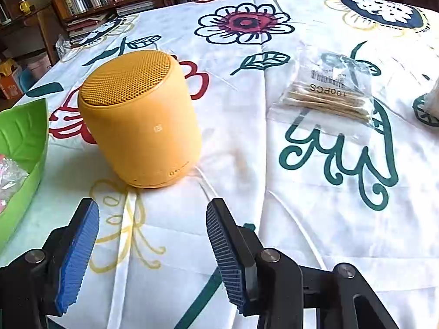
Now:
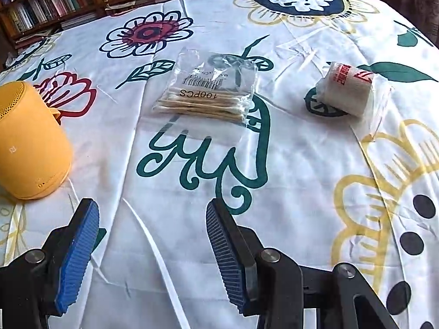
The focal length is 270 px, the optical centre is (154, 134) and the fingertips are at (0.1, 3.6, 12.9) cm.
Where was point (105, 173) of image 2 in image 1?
[241, 163]
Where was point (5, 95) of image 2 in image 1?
[144, 64]
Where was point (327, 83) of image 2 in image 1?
[436, 95]
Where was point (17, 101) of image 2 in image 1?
[167, 73]
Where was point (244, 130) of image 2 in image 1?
[371, 131]
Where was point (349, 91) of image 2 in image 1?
out of view
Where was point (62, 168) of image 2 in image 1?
[195, 155]
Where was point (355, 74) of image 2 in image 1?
out of view
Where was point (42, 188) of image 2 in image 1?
[173, 176]
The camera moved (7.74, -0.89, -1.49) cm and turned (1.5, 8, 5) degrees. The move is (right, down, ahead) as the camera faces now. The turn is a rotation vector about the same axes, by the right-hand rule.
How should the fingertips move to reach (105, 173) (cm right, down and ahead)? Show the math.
In image 1: (241, 163)
Lens distortion: small
With the camera's turn undone = (241, 163) rotated by (-1.5, -8, -5) degrees = (204, 163)
Parallax in x = 204 - 105 = 99 px
Pixels from centre = 204 - 154 = 50 px
Depth = (focal length * move right - pixels from centre * move ahead) / parallax = (270 * 7.74 - 50 * (-1.49)) / 99 = (2089.8 - (-74.5)) / 99 = 2164.3 / 99 = 21.9 cm
Right of the camera ~ -4.1 cm
Down from the camera ~ 3.2 cm
From the fingertips = (right, down, depth) - fingertips = (-4.1, 3.2, 21.9) - (0.1, 3.6, 12.9) = (-4.2, -0.4, 9.0) cm
If I closed now, would that point be between the fingertips? no
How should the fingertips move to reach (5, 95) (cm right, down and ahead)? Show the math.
In image 1: (144, 64)
Lens distortion: too large to triangulate
Depth ~ 17.8 cm
Right of the camera ~ -11.2 cm
Down from the camera ~ -3.0 cm
From the fingertips = (right, down, depth) - fingertips = (-11.2, -3.0, 17.8) - (0.1, 3.6, 12.9) = (-11.3, -6.6, 4.9) cm
If I closed now, would that point be between the fingertips? no
